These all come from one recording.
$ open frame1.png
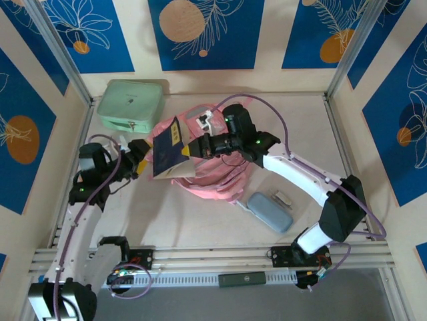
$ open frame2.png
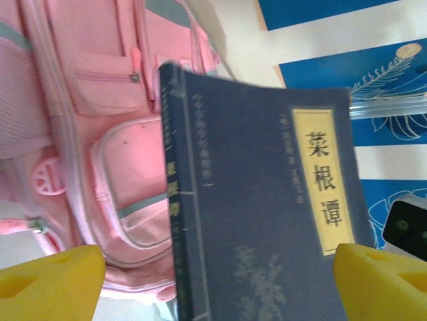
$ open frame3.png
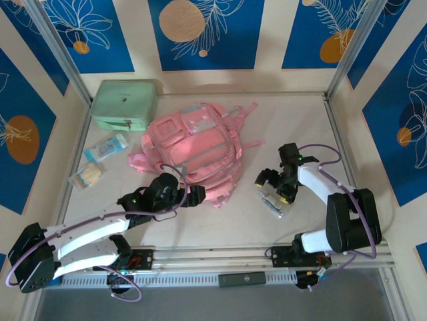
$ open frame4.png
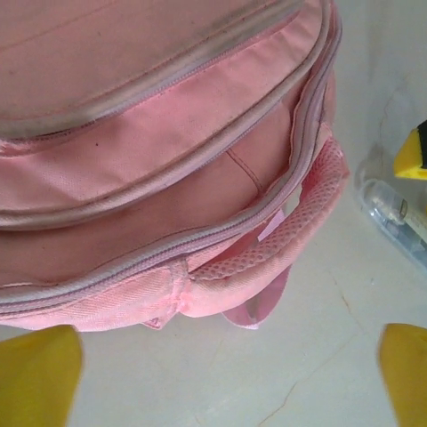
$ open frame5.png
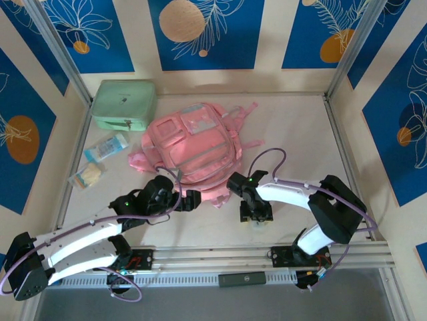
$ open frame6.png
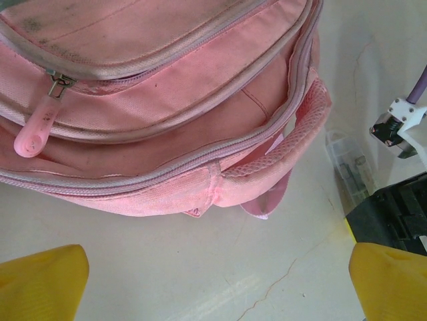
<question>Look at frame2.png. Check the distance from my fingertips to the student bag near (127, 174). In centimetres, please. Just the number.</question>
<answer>21.1</answer>
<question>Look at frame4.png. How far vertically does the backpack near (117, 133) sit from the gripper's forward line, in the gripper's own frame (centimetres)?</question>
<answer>4.0 up</answer>
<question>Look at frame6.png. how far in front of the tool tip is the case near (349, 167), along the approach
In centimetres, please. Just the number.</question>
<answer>20.9</answer>
